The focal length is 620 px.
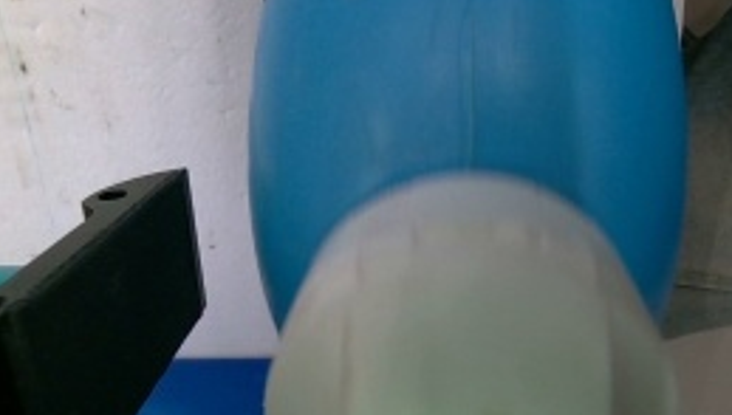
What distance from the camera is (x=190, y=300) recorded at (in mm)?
101

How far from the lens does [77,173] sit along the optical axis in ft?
0.994

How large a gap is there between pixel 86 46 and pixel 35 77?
0.028 m

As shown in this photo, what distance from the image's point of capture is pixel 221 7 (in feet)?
0.884

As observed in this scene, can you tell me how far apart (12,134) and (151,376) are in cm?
25.4

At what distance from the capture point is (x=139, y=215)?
85 mm

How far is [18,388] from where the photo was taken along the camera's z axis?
65mm

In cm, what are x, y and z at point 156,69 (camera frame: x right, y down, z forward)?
(-9.2, -6.2, 28.2)

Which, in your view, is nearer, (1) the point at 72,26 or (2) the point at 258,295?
(1) the point at 72,26

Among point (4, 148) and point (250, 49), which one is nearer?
point (250, 49)

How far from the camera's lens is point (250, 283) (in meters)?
0.316

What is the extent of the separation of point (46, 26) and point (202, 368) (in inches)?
6.93

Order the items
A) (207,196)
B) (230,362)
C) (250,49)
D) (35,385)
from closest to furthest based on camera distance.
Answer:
(35,385), (250,49), (207,196), (230,362)

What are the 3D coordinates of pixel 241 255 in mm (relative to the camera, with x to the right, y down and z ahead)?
(-60, 23, 311)

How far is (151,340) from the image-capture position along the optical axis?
89mm

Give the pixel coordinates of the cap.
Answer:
(473,379)

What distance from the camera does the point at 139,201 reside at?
87mm

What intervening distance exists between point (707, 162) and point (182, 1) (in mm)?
312
